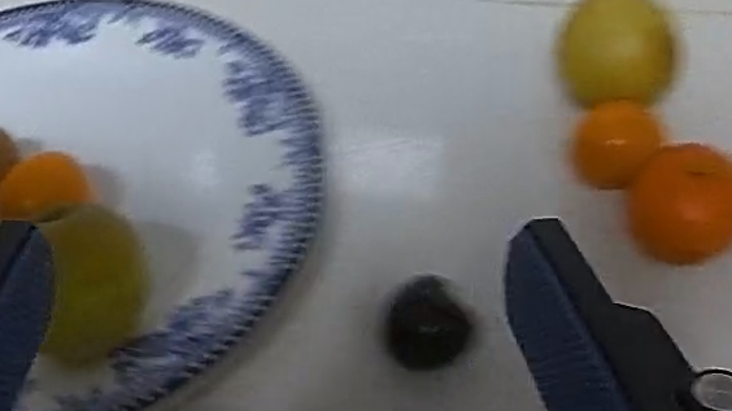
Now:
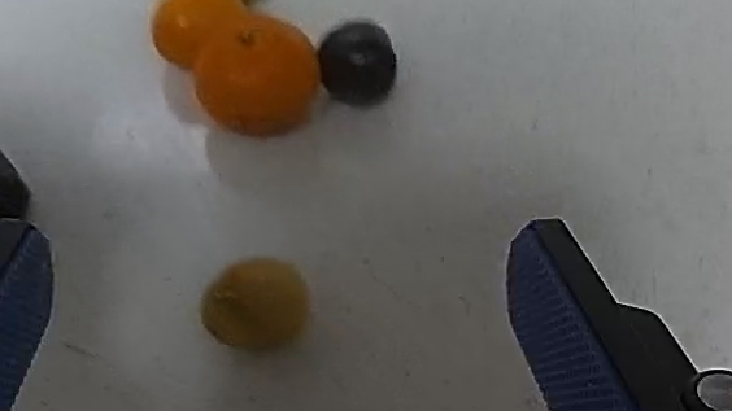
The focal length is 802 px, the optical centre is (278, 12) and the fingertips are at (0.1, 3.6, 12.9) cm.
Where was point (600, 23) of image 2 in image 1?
out of view
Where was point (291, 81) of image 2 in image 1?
[730, 215]
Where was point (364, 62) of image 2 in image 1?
out of view
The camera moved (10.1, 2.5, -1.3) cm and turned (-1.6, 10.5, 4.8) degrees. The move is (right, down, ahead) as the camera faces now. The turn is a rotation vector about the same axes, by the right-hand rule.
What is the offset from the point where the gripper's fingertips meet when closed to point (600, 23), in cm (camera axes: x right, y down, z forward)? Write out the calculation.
Same point in image 1: out of view, so can't triangulate
Depth: about 30.3 cm
Right of the camera: about 12.9 cm
Down from the camera: about 0.4 cm
From the fingertips = (right, down, depth) - fingertips = (12.9, 0.4, 30.3) - (0.1, 3.6, 12.9) = (12.8, -3.2, 17.4) cm
Between the fingers? no
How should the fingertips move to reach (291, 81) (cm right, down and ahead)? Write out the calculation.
Same point in image 1: (730, 215)
Lens distortion: too large to triangulate
Depth: about 25.1 cm
Right of the camera = (x - centre x) * depth / focal length = (291 - 278) * 25.1 / 802 = 0.4 cm
Down from the camera = (y - centre y) * depth / focal length = (81 - 12) * 25.1 / 802 = 2.2 cm
From the fingertips = (right, down, depth) - fingertips = (0.4, 2.2, 25.1) - (0.1, 3.6, 12.9) = (0.3, -1.4, 12.2) cm
Between the fingers? no
